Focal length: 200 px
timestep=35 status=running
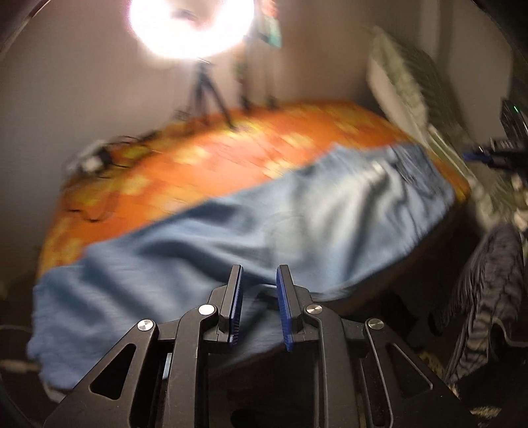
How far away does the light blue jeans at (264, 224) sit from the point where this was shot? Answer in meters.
Around 0.270 meters.

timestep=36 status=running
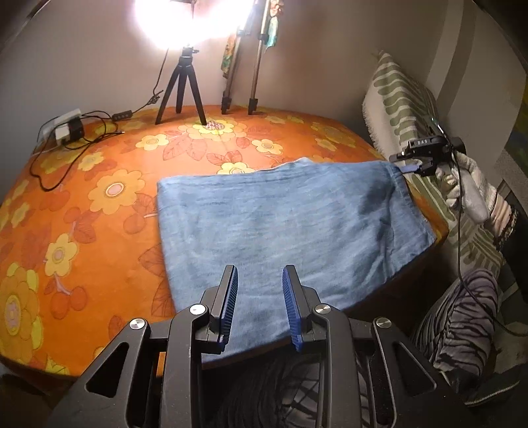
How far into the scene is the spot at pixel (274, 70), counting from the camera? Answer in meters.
Around 0.529 meters.

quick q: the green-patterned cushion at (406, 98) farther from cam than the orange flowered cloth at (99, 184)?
Yes.

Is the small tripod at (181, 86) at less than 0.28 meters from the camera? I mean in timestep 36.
No.

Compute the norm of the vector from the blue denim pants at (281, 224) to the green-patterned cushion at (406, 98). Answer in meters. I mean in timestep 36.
Around 0.751 meters.

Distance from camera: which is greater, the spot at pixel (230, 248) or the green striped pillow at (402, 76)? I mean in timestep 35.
The green striped pillow at (402, 76).

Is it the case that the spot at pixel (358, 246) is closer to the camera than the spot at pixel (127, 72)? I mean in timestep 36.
Yes.

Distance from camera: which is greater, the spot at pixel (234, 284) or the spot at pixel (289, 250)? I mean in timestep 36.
The spot at pixel (289, 250).

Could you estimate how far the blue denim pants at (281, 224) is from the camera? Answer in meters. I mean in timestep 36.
Around 0.261 meters.

